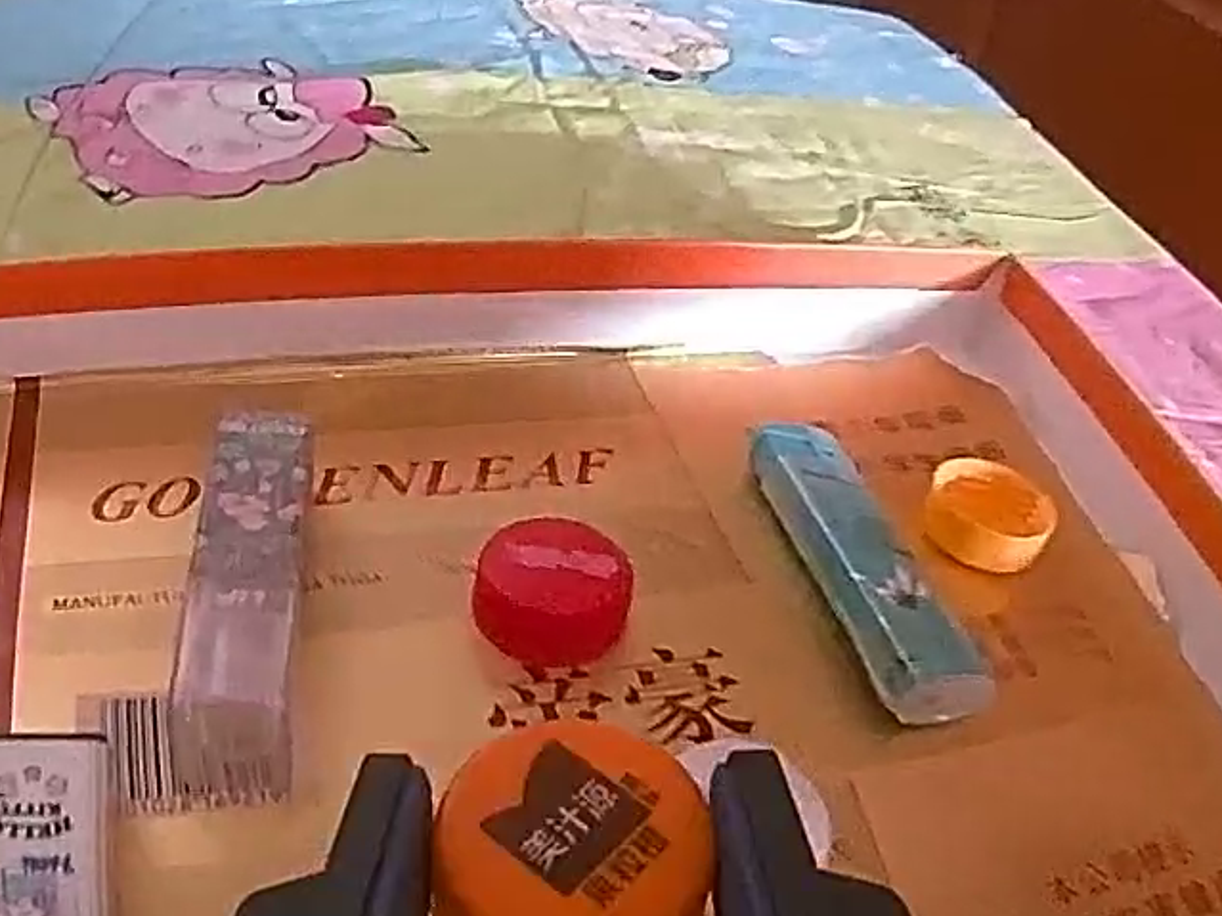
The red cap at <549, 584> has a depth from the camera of 8 in.
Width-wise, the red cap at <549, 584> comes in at 1 in.
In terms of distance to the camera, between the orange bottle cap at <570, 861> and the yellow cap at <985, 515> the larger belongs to the yellow cap.
